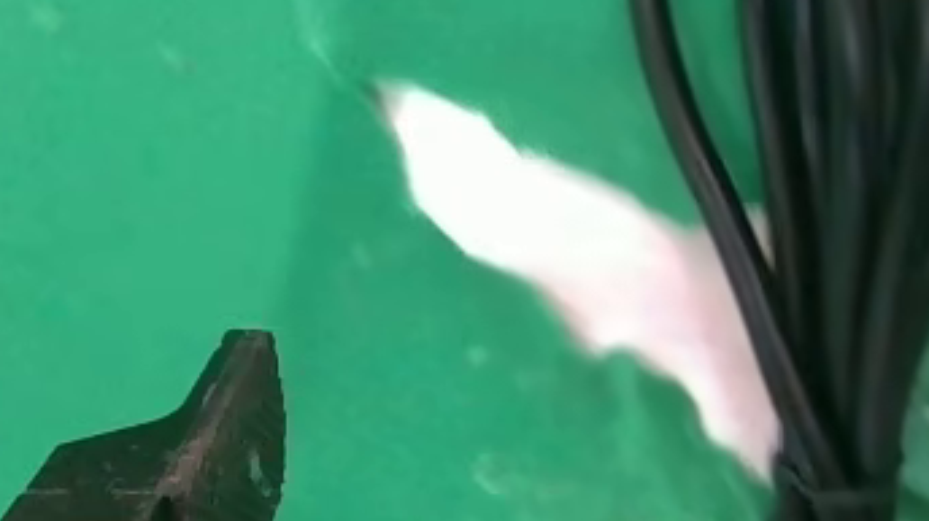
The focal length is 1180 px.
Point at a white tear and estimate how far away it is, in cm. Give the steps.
Position in the image: (590, 247)
Edge pixels: (551, 309), (633, 198)
Span in pixels = sqrt((633 - 551)^2 + (309 - 198)^2) = 138 px
Real span: about 2.5 cm
Depth = focal length * real span / span in pixels = 1180 * 2.5 / 138 = 21.4 cm
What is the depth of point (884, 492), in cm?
17.6
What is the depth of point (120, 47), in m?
0.234
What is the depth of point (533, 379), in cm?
21.4
